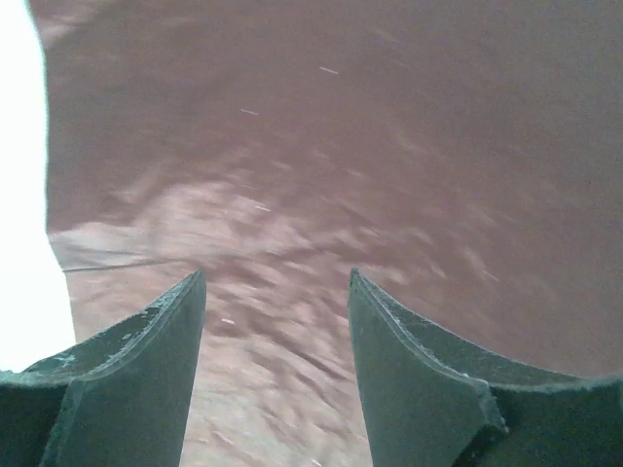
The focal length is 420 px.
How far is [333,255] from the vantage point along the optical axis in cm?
33.9

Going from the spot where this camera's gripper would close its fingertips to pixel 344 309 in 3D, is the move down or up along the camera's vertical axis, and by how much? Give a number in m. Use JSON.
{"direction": "down", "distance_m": 0.045}

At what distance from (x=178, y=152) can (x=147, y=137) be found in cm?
2.9

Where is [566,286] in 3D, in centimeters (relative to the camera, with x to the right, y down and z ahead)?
(19.4, 4.1, 33.4)

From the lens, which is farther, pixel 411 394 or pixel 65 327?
pixel 65 327

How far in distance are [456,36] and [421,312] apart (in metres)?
0.213

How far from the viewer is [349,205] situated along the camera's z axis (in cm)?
33.6

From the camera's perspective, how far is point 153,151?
33.7 centimetres

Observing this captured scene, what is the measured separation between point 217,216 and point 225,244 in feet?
0.079

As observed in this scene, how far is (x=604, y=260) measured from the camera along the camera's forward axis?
0.332m

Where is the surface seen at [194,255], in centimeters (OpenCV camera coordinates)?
(-9.8, 1.8, 34.3)

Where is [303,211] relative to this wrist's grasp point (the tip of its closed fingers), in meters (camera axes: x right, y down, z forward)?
(0.006, -0.034, 0.188)

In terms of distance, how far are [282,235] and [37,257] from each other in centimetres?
21.9

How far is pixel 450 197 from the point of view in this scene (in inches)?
13.09

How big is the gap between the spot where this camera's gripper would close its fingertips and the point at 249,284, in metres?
0.200

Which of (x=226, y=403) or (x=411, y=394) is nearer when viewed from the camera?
(x=411, y=394)

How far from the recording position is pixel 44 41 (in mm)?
335

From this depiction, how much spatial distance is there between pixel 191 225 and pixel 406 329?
274 millimetres

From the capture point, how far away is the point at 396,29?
325 mm

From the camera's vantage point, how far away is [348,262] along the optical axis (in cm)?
33.9

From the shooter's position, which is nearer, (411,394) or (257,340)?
(411,394)

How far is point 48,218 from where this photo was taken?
0.345 m

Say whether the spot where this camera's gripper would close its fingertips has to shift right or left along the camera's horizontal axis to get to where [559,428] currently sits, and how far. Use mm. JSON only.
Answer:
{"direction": "right", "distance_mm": 39}

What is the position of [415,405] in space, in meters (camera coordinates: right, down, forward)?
(0.019, 0.032, 0.081)

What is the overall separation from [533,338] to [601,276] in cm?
6.8
